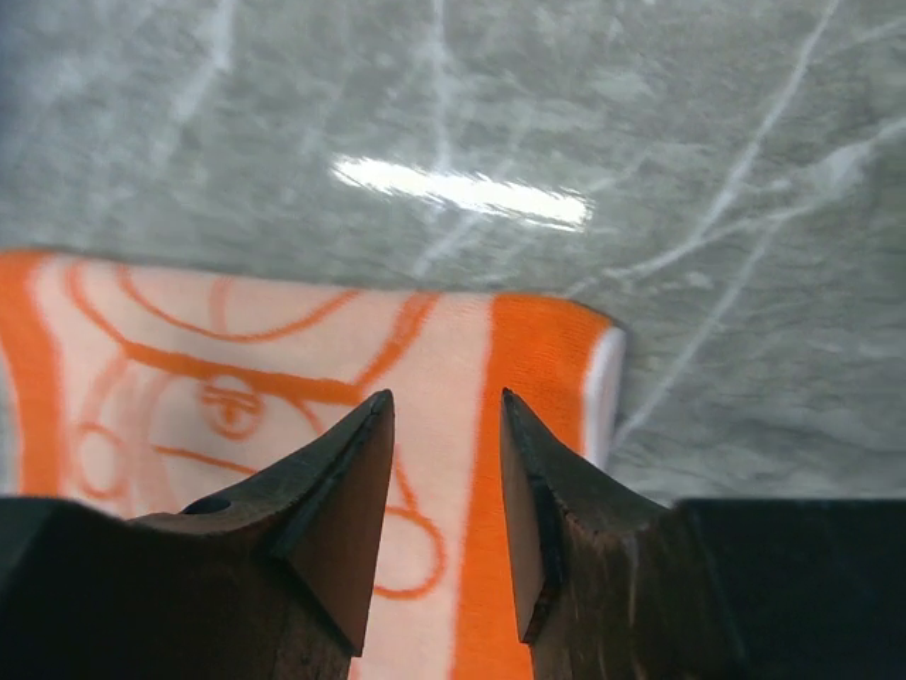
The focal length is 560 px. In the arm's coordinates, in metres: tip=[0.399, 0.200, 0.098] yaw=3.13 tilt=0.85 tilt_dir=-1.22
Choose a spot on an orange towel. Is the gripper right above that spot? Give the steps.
Orange towel: at (162, 383)
Where the gripper would land: (522, 367)
Error right in the picture ~ -0.196 m
Error up in the picture ~ -0.019 m
Picture right, in the arm's axes = (cos(yaw), sin(yaw)) = (cos(3.13), sin(3.13)) = (-1.000, 0.012)
Picture up, in the arm's axes = (-sin(yaw), cos(yaw)) = (-0.012, -1.000)
Move = error right * picture right + error up * picture up = -0.196 * (-1.000, 0.012) + (-0.019) * (-0.012, -1.000) = (0.196, 0.017) m
Goal = tip + move = (0.399, 0.200) + (0.196, 0.017) = (0.595, 0.217) m
Length of the move = sqrt(0.196**2 + 0.017**2) = 0.197 m
Lined up (within 0.02 m)? 0.197 >= 0.02, so no
